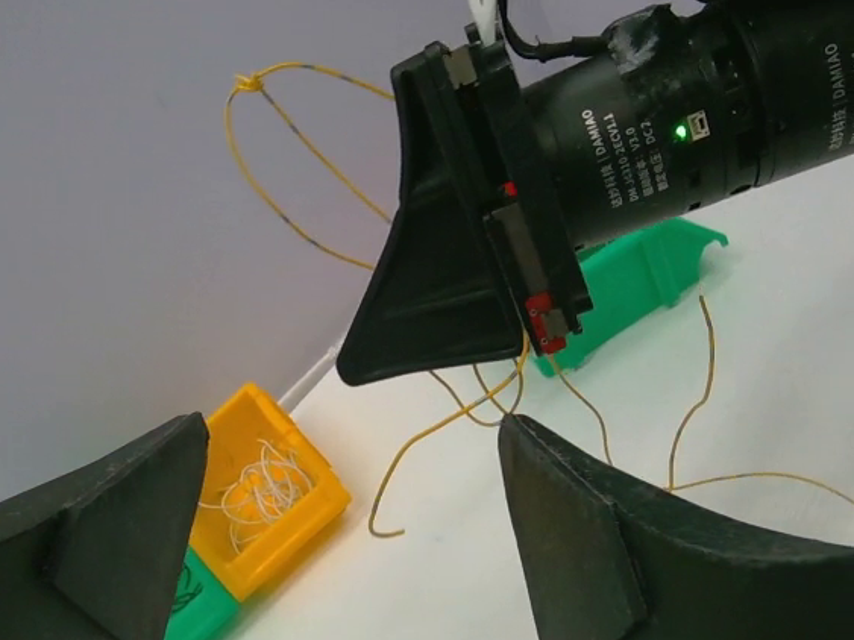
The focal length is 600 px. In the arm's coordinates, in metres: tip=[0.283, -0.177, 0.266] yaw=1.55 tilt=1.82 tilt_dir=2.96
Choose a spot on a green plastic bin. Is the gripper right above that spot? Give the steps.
Green plastic bin: at (636, 275)
Spot straight below the gripper: below the image
Offset right in the image: about 0.118 m
Offset up in the image: about 0.297 m
Image right, in the arm's axes = (cos(yaw), sin(yaw)) = (cos(1.55), sin(1.55)) = (0.021, 1.000)
Image up, in the arm's axes = (-sin(yaw), cos(yaw)) = (-1.000, 0.021)
Move = offset right * image right + offset up * image up = 0.118 * (0.021, 1.000) + 0.297 * (-1.000, 0.021) = (-0.295, 0.124) m
New position = tip + move = (0.283, -0.177) + (-0.295, 0.124) = (-0.012, -0.053) m
Length of the move = sqrt((-0.295)^2 + 0.124^2) = 0.320 m
Lined up (within 0.02 m)? 0.320 >= 0.02, so no
